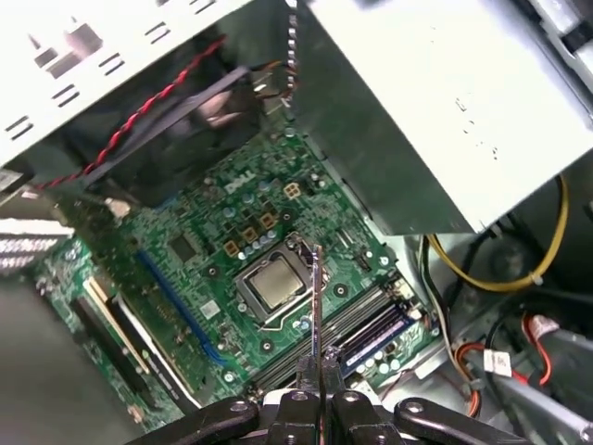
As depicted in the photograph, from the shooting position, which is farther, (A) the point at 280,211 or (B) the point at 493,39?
(A) the point at 280,211

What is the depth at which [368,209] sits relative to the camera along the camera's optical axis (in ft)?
1.00

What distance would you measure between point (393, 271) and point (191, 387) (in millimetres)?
177

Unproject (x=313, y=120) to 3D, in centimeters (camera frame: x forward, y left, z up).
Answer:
(27.6, -1.4, 8.1)

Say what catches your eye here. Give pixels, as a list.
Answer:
- ram (315,307)

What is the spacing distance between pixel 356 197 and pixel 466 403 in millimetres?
204

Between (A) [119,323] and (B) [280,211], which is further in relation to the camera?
(B) [280,211]

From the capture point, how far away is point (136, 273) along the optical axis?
0.26 metres

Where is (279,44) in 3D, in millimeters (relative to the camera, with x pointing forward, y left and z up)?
(215, 9, 107)

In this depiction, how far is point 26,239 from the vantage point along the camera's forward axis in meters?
0.25

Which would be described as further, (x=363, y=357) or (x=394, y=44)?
(x=363, y=357)

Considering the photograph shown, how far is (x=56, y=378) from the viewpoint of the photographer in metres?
0.25

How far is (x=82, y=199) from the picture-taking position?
0.25 meters

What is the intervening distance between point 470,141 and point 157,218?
236 millimetres

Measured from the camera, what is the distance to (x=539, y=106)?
16.6 centimetres

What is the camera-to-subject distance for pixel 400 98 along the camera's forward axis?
165 mm

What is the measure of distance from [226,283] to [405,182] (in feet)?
0.55

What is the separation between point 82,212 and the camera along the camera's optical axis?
0.25 metres
